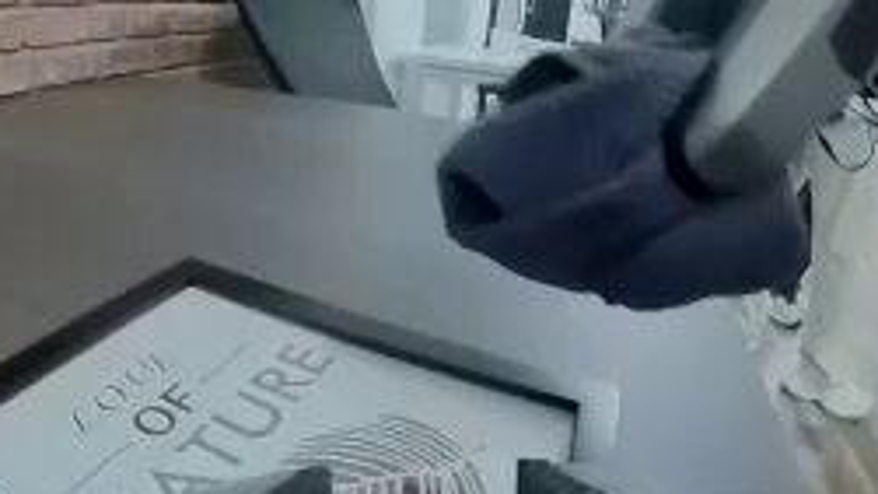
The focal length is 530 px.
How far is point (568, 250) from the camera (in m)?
0.123
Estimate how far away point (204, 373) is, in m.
0.180
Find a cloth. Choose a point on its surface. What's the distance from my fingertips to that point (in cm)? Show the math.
Where the fingertips would meet: pixel (447, 457), depth ≈ 11.0 cm
Cloth: pixel (564, 190), depth ≈ 12.1 cm
Ahead = object depth - fingertip depth = 12.1 - 11.0 = 1.1 cm
Right of the fingertips ≈ 2.8 cm
Down from the fingertips ≈ -5.9 cm
Distance = √(ahead² + right² + down²) = √(1.1² + 2.8² + (-5.9)²) = 6.6 cm
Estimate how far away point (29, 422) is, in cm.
14.2
